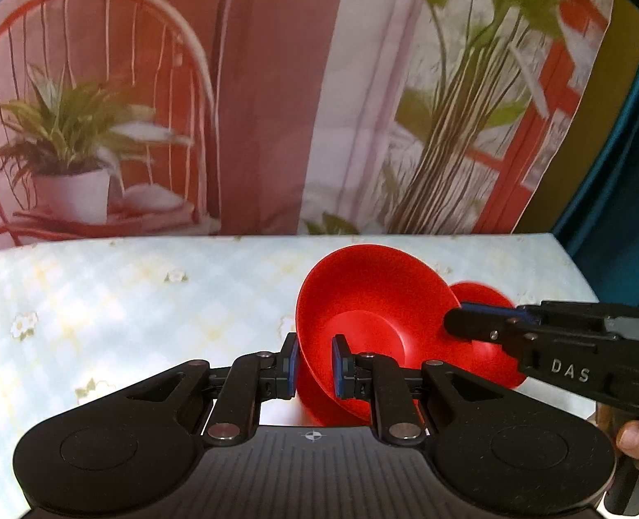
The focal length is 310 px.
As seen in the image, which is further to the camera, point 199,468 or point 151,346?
point 151,346

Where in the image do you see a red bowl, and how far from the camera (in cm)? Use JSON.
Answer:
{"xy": [361, 301], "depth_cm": 21.7}

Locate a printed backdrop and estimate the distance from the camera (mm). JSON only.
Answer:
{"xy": [258, 112], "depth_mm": 302}

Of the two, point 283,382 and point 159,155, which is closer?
point 283,382

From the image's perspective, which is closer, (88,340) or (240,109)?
(88,340)

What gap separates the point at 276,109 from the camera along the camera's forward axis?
30.3cm

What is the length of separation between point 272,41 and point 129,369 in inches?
12.93

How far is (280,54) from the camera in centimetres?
25.4

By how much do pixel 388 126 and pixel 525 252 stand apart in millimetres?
310

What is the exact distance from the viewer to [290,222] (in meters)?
0.43

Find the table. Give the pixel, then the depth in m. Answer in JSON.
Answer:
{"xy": [135, 298], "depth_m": 0.261}

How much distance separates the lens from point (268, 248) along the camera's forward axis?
34.5cm

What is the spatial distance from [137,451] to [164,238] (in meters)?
0.33

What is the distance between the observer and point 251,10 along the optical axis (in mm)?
212

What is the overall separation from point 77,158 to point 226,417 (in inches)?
15.34

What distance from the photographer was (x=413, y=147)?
35.5 centimetres

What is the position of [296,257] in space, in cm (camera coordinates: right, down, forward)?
(-2.5, -0.2, 34.0)

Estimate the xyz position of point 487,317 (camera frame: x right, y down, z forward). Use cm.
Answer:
(9.8, 3.3, 15.8)

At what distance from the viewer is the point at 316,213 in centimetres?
42.3

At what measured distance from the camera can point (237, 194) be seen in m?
0.38
